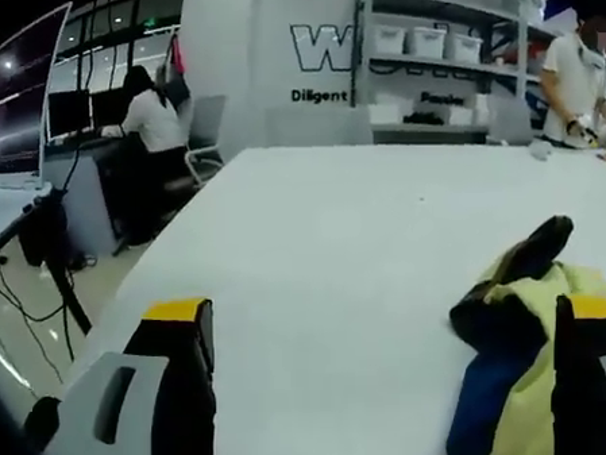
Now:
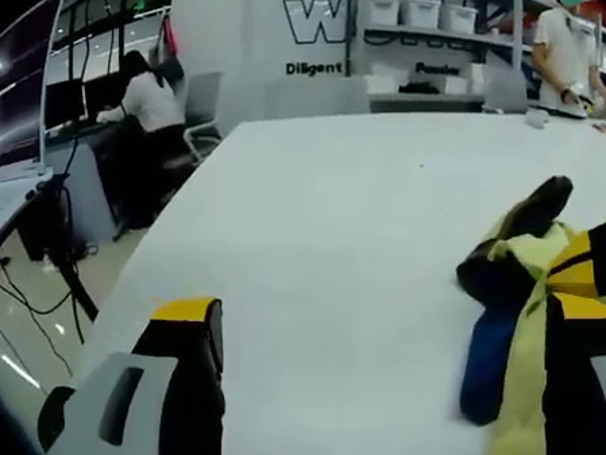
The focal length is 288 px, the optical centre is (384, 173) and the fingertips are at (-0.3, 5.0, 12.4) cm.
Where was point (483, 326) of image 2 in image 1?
[476, 369]
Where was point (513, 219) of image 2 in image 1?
[511, 260]
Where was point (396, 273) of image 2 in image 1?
[388, 313]
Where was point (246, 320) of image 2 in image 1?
[236, 349]
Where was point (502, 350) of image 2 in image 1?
[496, 396]
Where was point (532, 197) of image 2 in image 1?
[531, 238]
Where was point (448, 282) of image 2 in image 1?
[441, 325]
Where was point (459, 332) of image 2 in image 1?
[450, 376]
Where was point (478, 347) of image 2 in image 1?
[469, 391]
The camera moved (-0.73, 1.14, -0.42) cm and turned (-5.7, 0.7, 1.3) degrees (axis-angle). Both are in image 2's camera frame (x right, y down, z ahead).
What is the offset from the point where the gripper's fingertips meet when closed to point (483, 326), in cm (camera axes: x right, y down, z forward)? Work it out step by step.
Same point in image 1: (476, 369)
Lens distortion: too large to triangulate
Depth ≈ 19.8 cm
Right of the camera ≈ 8.0 cm
Down from the camera ≈ 12.3 cm
Offset = (right, down, depth) - fingertips = (8.0, 12.3, 19.8) - (-0.3, 5.0, 12.4) = (8.3, 7.3, 7.4) cm
Is that point where the fingertips would close? no
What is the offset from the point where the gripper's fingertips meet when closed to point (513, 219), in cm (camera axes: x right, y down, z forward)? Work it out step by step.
Same point in image 1: (511, 260)
Lens distortion: too large to triangulate
Depth ≈ 30.3 cm
Right of the camera ≈ 14.8 cm
Down from the camera ≈ 5.2 cm
Offset = (right, down, depth) - fingertips = (14.8, 5.2, 30.3) - (-0.3, 5.0, 12.4) = (15.1, 0.2, 17.9) cm
Is that point where the fingertips would close? no
